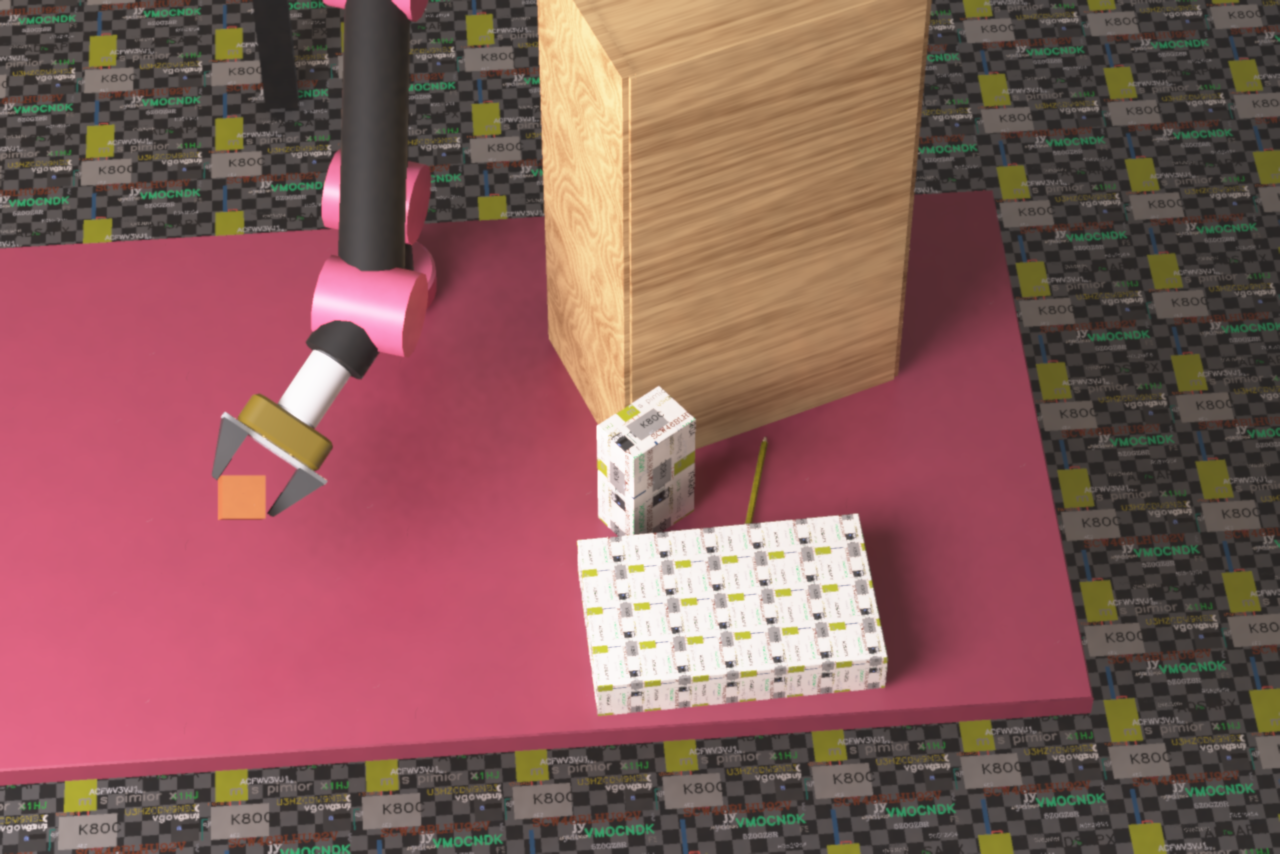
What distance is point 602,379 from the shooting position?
3736 mm

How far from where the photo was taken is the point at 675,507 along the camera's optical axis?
3.705m

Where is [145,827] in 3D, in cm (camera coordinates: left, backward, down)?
(65.4, -448.9, 53.0)

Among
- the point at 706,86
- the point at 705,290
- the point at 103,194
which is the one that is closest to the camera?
the point at 706,86

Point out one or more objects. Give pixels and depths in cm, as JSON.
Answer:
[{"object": "box", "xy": [646, 466], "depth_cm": 360.7}, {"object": "pencil", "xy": [756, 481], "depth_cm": 375.7}]

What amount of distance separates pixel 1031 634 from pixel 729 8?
0.767 metres

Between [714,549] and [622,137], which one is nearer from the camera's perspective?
[622,137]

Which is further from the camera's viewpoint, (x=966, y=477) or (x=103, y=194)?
(x=103, y=194)

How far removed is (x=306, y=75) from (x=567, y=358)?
166.4 cm

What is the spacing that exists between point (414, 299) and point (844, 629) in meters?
0.569

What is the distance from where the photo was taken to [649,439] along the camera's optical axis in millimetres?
3596

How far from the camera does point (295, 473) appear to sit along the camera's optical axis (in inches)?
139.47

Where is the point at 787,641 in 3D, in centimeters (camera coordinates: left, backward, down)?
(-15.5, -355.9, 22.5)

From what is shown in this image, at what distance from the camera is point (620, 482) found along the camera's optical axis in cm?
363.7

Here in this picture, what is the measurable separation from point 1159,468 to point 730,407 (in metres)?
1.285

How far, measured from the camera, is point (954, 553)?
3.702 m

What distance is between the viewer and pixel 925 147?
5277mm

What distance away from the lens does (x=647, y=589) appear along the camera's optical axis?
360.2 cm
